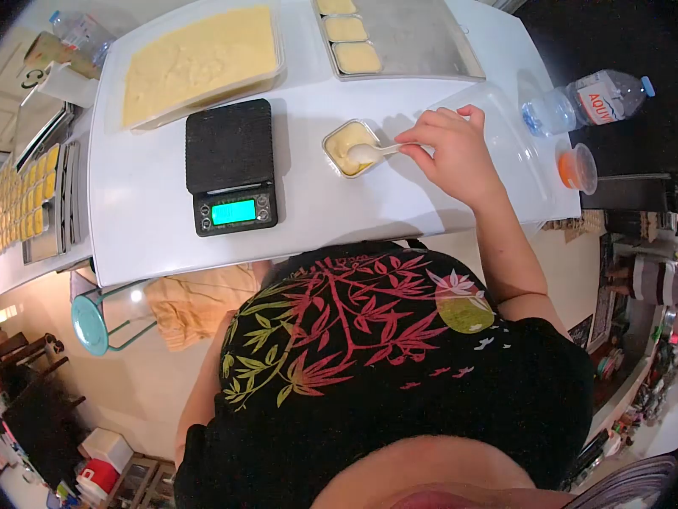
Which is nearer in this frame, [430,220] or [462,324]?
[462,324]

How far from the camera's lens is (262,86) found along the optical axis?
1.013 feet

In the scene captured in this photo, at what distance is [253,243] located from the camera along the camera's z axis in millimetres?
379

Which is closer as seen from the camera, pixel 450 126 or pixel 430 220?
pixel 450 126

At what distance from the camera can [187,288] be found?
115.1 cm

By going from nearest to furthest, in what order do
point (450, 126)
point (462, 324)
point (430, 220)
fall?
point (462, 324), point (450, 126), point (430, 220)

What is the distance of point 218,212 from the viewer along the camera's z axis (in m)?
0.347

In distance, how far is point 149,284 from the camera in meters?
1.112

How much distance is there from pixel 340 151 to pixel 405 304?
23.2 cm

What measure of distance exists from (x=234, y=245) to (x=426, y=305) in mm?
289

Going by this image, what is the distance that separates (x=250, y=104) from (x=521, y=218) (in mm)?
542

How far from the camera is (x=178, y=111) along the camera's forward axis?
0.284 meters

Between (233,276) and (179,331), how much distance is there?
46.5cm

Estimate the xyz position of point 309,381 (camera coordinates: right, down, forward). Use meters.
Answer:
(-0.022, 0.097, 0.181)

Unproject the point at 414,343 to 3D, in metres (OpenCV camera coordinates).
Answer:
(0.059, 0.068, 0.187)

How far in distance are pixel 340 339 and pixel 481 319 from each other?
0.124 m

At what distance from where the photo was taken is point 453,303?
209 millimetres

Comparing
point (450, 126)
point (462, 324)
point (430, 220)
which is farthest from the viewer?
point (430, 220)

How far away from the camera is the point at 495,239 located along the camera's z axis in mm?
260

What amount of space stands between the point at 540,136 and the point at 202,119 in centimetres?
64.4

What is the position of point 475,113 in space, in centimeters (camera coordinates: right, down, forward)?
(15.5, -16.0, 23.4)

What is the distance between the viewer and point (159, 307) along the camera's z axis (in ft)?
3.791
